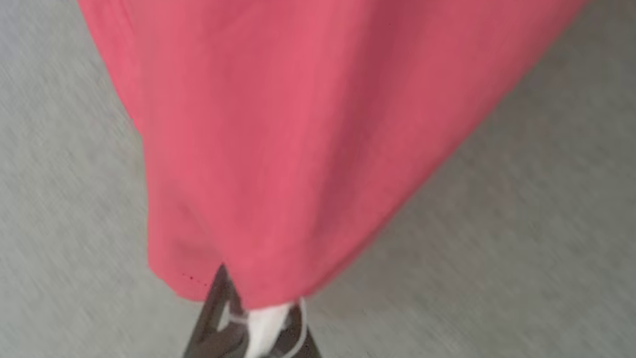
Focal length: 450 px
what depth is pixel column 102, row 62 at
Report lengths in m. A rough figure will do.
Around 0.19 m.
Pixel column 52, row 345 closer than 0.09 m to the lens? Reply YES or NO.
NO.
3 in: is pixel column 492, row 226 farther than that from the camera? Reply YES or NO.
YES.
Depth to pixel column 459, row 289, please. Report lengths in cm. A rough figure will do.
Around 15 cm.
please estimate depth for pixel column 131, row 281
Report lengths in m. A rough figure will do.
Around 0.18 m.
